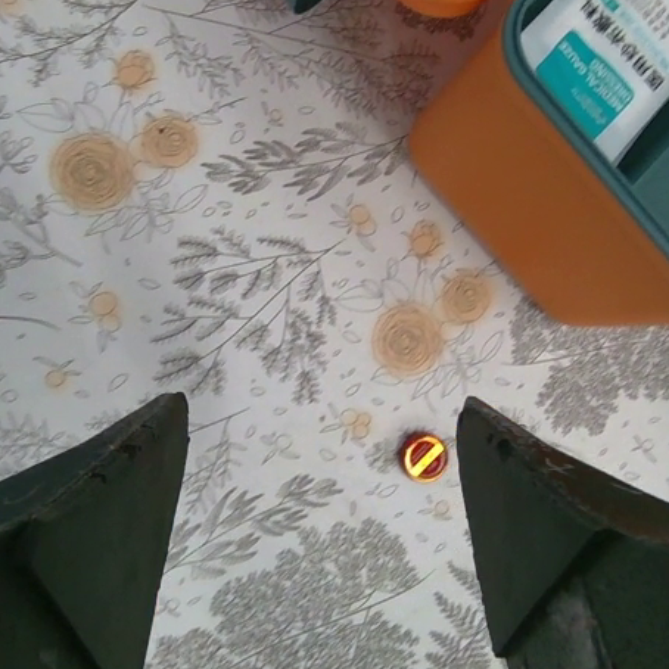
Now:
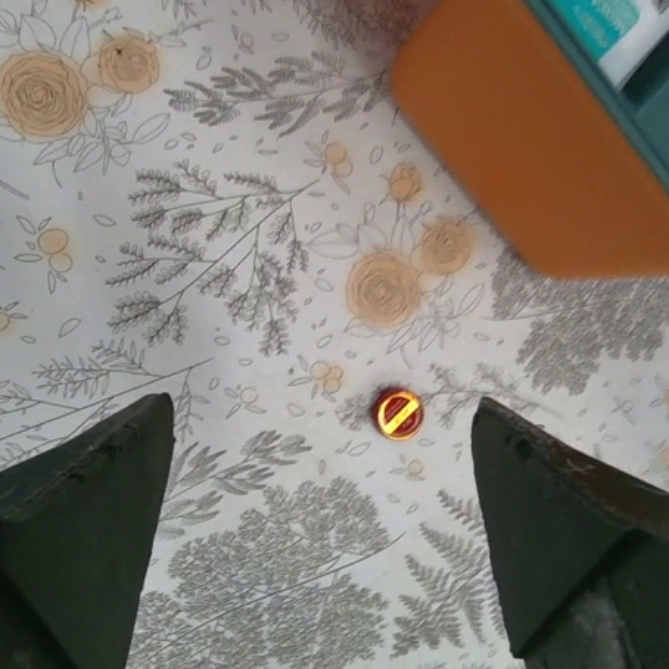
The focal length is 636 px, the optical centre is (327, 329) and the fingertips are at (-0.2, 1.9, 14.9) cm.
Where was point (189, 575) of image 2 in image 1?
[229, 613]
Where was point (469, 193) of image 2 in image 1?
[486, 247]
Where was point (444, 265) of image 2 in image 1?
[464, 315]
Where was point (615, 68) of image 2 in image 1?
[610, 144]
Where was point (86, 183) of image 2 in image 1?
[132, 250]
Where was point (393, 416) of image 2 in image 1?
[418, 459]
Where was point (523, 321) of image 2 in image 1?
[542, 366]
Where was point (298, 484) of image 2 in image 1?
[331, 524]
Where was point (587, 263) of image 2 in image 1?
[599, 310]
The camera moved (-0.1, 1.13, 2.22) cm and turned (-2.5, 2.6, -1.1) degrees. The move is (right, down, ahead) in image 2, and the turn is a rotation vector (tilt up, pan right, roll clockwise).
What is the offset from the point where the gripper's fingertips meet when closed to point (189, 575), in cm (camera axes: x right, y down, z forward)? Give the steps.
In image 1: (229, 613)
Lens distortion: small
Corrected for the turn = (229, 613) rotated by (2.5, -2.6, 1.1) degrees = (196, 580)
Disparity in x = 196 - 189 = 7 px, too small to triangulate
Depth ≈ 30.2 cm
Right of the camera = (x - centre x) · depth / focal length = (189 - 327) · 30.2 / 636 = -6.6 cm
Down from the camera = (y - centre y) · depth / focal length = (575 - 329) · 30.2 / 636 = 11.7 cm
From the fingertips = (right, down, depth) - fingertips = (-6.6, 11.7, 30.2) - (-0.2, 1.9, 14.9) = (-6.4, 9.8, 15.3) cm
Between the fingers? no
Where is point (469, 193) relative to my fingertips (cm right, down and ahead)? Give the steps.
In image 1: (486, 247)
Lens distortion: small
Corrected for the turn = (486, 247) rotated by (2.5, -2.6, 1.1) degrees = (458, 222)
Disparity in y = 222 - 193 = 29 px
Pixels from centre = 222 - 329 = -107 px
Depth = (focal length · move down - pixels from centre · move ahead) / disparity = (636 · 1.13 - (-107) · 2.22) / 29 = (718.68 - (-237.54)) / 29 = 956.22 / 29 = 33.0 cm
Right of the camera = (x - centre x) · depth / focal length = (469 - 327) · 33.0 / 636 = 7.4 cm
Down from the camera = (y - centre y) · depth / focal length = (193 - 329) · 33.0 / 636 = -7.1 cm
From the fingertips = (right, down, depth) - fingertips = (7.4, -7.1, 33.0) - (-0.2, 1.9, 14.9) = (7.6, -9.0, 18.1) cm
Between the fingers? no
